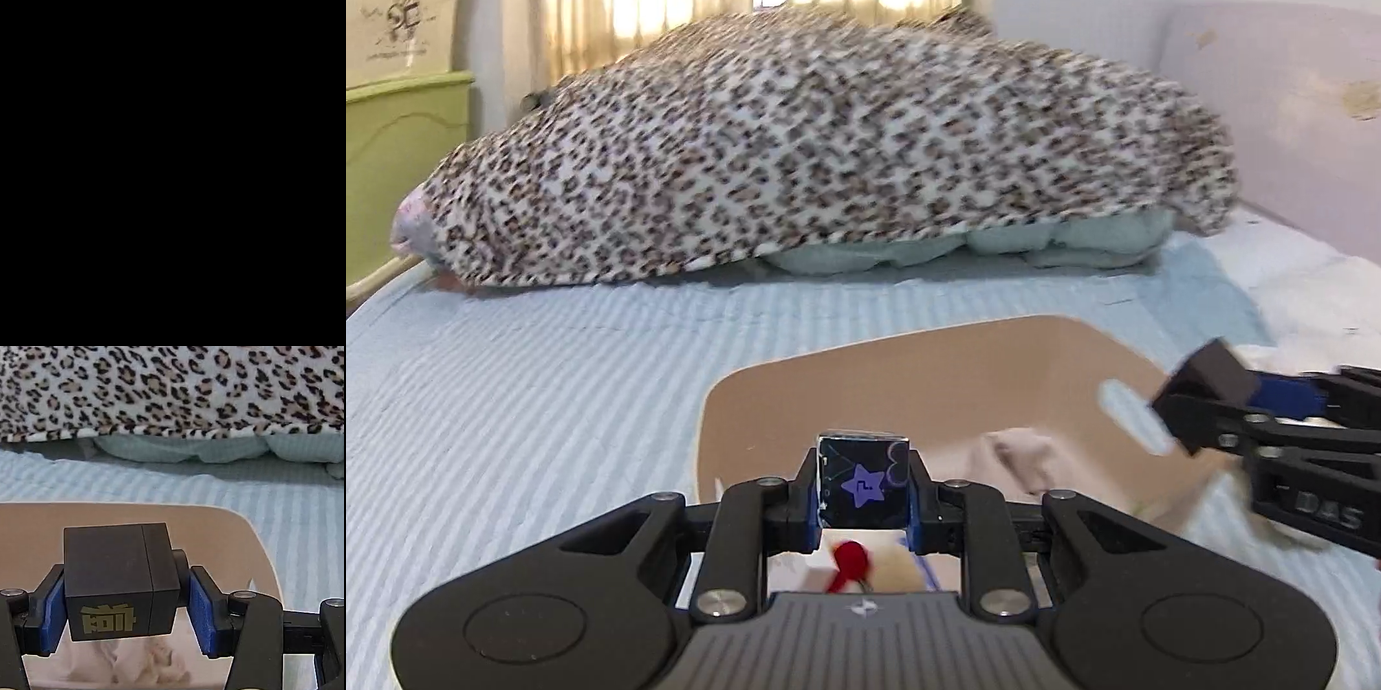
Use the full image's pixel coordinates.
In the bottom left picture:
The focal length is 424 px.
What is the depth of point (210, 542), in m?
0.35
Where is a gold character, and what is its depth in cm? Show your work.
Location: (109, 621)
Edge pixels: (82, 620), (134, 617)
Apparent size = √((134 - 82)² + (620 - 617)²) = 52 px
Physical size ≈ 1.6 cm
Distance = focal length × physical size / apparent size = 424 × 1.6 / 52 = 13.0 cm
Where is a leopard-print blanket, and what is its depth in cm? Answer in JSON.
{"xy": [189, 349], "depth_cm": 61.9}
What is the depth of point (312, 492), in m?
0.60
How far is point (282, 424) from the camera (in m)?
0.61
